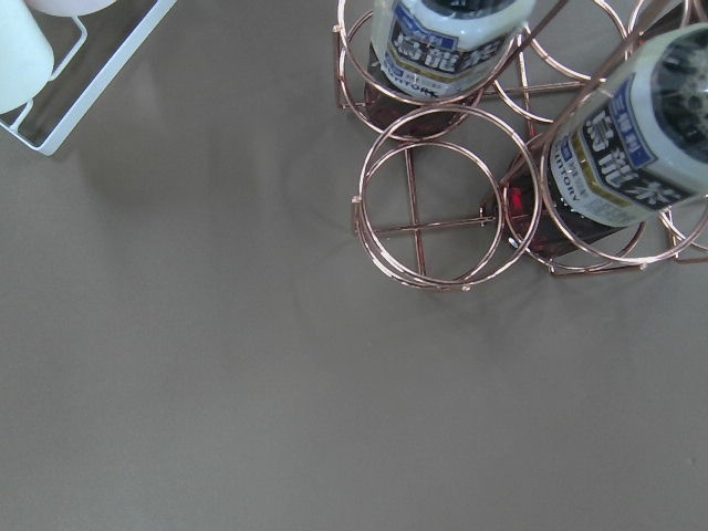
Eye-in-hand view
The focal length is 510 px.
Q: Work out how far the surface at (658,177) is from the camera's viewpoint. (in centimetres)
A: 19 cm or so.
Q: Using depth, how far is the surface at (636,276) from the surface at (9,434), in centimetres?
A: I'd say 44 cm.
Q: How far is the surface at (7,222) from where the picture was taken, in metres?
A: Roughly 0.36 m from the viewpoint.
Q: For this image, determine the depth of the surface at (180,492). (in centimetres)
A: About 35 cm from the camera.
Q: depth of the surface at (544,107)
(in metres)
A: 0.37 m, roughly.
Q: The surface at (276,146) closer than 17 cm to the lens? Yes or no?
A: no
